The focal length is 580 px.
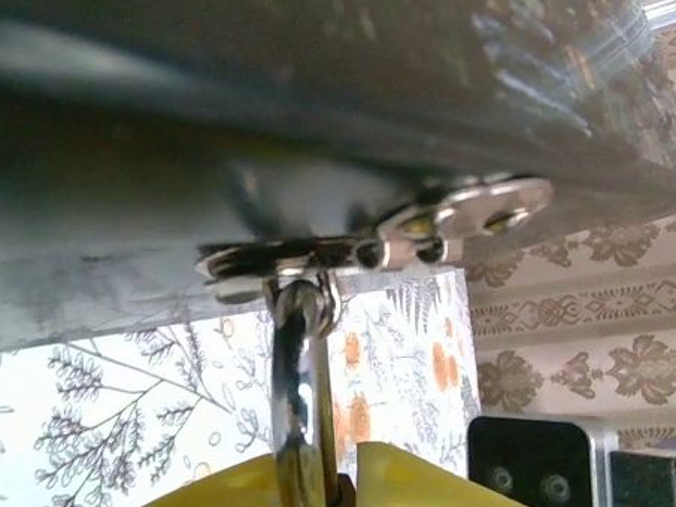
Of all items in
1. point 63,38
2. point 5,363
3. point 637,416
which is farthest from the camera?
point 637,416

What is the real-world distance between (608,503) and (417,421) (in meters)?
0.235

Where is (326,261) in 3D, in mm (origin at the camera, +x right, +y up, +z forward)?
(-1, -1, 68)

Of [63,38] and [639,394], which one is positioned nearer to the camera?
[63,38]

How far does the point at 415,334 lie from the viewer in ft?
1.427

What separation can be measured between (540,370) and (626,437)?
10.0 cm

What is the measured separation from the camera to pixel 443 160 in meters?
0.050

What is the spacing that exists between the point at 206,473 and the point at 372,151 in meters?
0.178

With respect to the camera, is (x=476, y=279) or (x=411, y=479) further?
(x=476, y=279)

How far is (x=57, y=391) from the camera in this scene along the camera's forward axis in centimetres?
14.7

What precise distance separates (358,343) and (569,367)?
368 millimetres

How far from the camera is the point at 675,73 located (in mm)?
647

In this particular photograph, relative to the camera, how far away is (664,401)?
56.9cm

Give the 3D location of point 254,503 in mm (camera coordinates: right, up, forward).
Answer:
(-11, -31, 72)

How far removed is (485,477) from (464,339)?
39.0cm

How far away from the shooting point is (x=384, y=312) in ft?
1.256

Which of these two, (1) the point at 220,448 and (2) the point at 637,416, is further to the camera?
(2) the point at 637,416

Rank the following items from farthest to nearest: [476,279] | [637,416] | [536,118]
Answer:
[476,279], [637,416], [536,118]

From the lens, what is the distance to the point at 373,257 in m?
0.069

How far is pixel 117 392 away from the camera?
0.166m

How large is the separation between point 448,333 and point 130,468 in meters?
0.391

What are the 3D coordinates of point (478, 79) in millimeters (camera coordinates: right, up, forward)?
(13, 16, 53)

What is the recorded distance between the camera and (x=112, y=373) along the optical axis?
166mm
